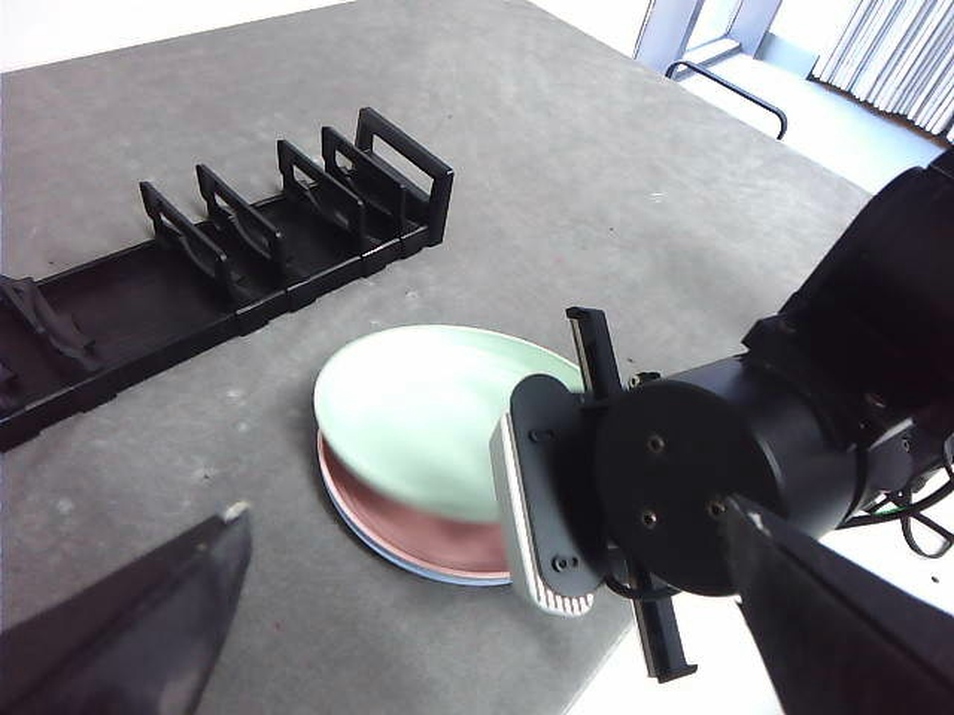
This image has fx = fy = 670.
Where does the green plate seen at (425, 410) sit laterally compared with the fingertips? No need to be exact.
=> left by 2 inches
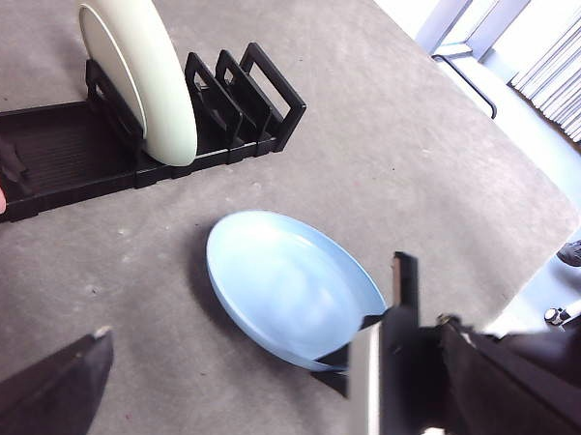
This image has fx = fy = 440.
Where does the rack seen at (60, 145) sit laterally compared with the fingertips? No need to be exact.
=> left by 9 inches
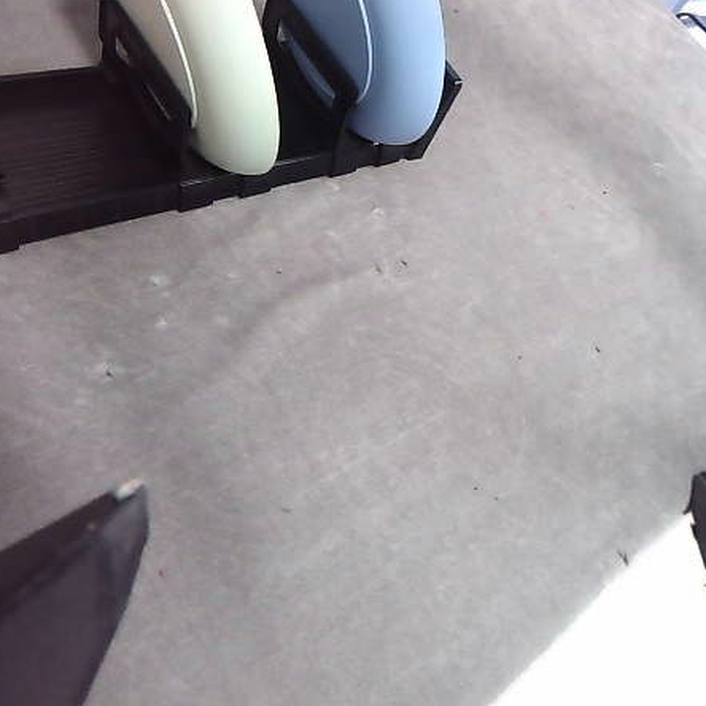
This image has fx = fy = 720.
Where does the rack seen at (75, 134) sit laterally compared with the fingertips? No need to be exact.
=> left by 9 inches
